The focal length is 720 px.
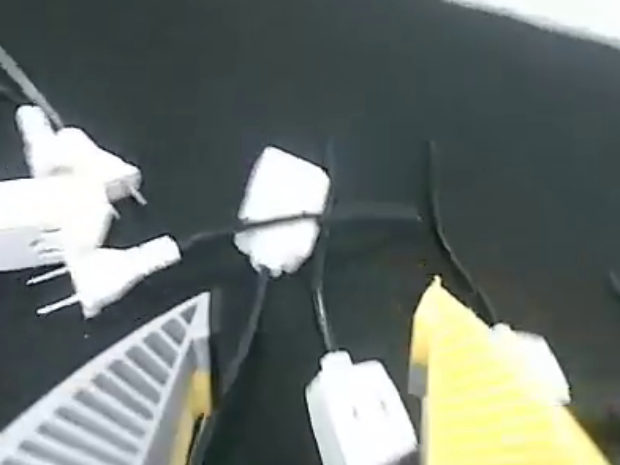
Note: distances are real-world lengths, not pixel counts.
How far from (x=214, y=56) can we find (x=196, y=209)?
0.354 feet

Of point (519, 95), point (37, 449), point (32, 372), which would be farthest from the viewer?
point (519, 95)

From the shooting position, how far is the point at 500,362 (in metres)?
0.10

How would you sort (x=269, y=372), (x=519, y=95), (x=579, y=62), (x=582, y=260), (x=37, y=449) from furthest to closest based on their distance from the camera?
(x=579, y=62) > (x=519, y=95) > (x=582, y=260) > (x=269, y=372) > (x=37, y=449)

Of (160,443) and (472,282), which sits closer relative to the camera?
(160,443)

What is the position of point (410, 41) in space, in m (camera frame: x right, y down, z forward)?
(0.065, -0.123, 0.462)

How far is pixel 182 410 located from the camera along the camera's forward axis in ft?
0.34

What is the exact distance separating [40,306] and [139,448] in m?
0.18

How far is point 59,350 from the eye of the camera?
249 millimetres

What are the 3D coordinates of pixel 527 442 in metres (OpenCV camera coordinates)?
(0.026, 0.025, 0.090)

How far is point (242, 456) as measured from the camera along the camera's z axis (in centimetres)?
25.4

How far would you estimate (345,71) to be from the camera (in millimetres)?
416

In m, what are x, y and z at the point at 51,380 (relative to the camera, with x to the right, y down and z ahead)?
(-0.087, 0.050, 0.242)

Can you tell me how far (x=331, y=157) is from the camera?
0.37 m

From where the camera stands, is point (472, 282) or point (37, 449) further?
point (472, 282)

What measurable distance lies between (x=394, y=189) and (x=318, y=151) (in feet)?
0.14

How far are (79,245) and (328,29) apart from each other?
0.789 ft

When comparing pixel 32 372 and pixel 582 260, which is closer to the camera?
pixel 32 372

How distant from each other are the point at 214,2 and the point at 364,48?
0.315 feet

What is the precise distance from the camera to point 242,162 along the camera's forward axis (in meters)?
0.34

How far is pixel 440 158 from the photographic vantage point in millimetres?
400

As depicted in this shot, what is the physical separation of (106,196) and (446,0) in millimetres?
329

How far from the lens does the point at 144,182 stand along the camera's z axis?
30.8cm
